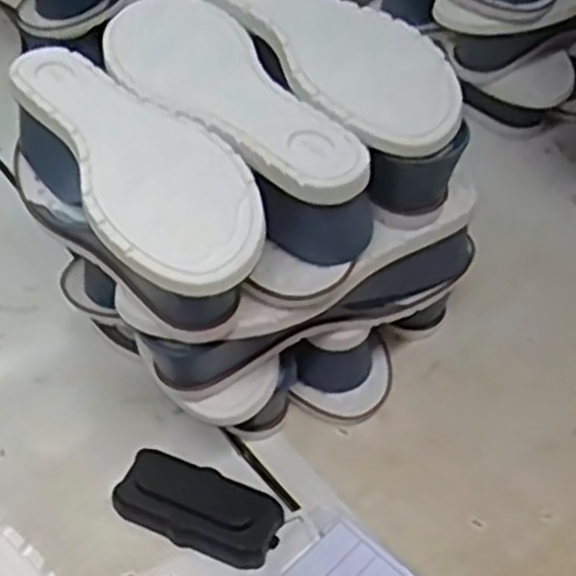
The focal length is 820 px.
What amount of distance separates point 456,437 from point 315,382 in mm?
106

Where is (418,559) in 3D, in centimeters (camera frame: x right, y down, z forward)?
(8.1, 17.1, 50.9)

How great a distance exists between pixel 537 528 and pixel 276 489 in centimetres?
17.0

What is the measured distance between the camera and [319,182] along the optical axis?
44.9 cm

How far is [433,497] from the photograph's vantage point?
537 millimetres

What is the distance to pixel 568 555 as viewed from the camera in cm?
51.6

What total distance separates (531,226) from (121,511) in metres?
0.42

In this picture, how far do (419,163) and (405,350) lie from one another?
0.622 ft

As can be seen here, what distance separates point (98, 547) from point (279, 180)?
265 mm

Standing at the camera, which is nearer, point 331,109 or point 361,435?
point 331,109

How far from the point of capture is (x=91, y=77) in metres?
0.52

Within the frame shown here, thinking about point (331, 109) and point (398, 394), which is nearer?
point (331, 109)

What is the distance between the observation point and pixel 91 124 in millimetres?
486

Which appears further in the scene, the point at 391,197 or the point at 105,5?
the point at 105,5

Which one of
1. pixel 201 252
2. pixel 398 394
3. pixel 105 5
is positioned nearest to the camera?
pixel 201 252

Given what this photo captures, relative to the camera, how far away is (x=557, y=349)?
2.103 feet

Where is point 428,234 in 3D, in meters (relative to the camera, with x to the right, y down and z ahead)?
(0.088, -0.033, 0.534)

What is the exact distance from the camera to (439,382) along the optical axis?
0.61m

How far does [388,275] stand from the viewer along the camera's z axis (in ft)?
1.79

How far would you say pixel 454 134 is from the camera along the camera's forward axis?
49.0cm

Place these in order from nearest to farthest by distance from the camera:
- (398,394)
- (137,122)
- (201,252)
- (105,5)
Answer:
(201,252)
(137,122)
(398,394)
(105,5)

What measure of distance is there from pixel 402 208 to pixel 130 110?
0.18 metres

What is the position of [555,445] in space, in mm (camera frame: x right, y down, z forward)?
(185, 111, 580)
